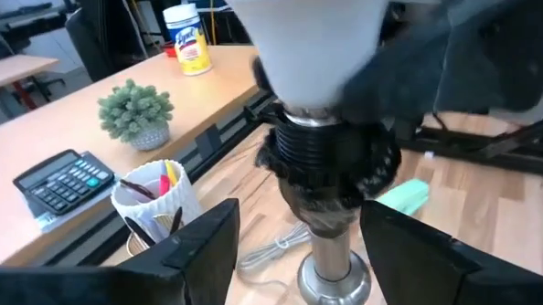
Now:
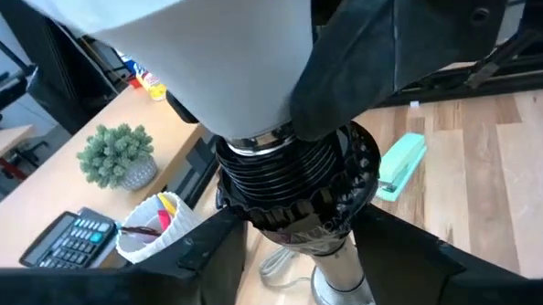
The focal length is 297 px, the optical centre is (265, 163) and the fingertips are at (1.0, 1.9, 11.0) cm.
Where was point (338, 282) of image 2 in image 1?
[326, 270]
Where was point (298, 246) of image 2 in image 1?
[311, 215]
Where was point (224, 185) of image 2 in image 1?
[269, 146]
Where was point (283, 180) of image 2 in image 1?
[320, 152]
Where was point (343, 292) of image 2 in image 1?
[327, 281]
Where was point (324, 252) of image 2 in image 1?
[330, 230]
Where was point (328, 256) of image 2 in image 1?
[329, 239]
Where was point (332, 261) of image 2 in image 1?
[329, 246]
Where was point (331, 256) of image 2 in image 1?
[331, 240]
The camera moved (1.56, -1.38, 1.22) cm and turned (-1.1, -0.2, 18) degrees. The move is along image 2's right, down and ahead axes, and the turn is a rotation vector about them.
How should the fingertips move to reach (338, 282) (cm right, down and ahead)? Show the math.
Same point in image 1: (326, 270)
Lens distortion: small
Without the rotation = (326, 270) rotated by (1.1, 0.2, -18) degrees = (356, 240)
Disparity in y = 240 - 282 = -42 px
Pixels from centre = 240 - 163 = 77 px
Depth = (focal length × move down - pixels from centre × move ahead) / disparity = (297 × (-1.38) - 77 × 1.22) / (-42) = (-409.86 - 93.94) / (-42) = -503.8 / (-42) = 12.0 cm
Right of the camera = (x - centre x) × depth / focal length = (338 - 265) × 12.0 / 297 = 2.9 cm
Down from the camera = (y - centre y) × depth / focal length = (282 - 163) × 12.0 / 297 = 4.8 cm
Offset = (right, down, depth) - fingertips = (2.9, 4.8, 12.0) - (1.0, 1.9, 11.0) = (1.9, 2.9, 1.0) cm
If I closed now, would that point be between the fingertips? no
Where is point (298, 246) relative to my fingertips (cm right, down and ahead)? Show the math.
Same point in image 1: (311, 215)
Lens distortion: small
Without the rotation = (311, 215) rotated by (1.1, 0.2, -18) degrees = (325, 192)
Disparity in y = 192 - 246 = -54 px
Pixels from centre = 192 - 163 = 29 px
Depth = (focal length × move down - pixels from centre × move ahead) / disparity = (297 × (-1.38) - 29 × 1.22) / (-54) = (-409.86 - 35.38) / (-54) = -445.24 / (-54) = 8.2 cm
Right of the camera = (x - centre x) × depth / focal length = (298 - 265) × 8.2 / 297 = 0.9 cm
Down from the camera = (y - centre y) × depth / focal length = (246 - 163) × 8.2 / 297 = 2.3 cm
Offset = (right, down, depth) - fingertips = (0.9, 2.3, 8.2) - (1.0, 1.9, 11.0) = (-0.1, 0.4, -2.8) cm
If I closed now, would that point be between the fingertips? maybe
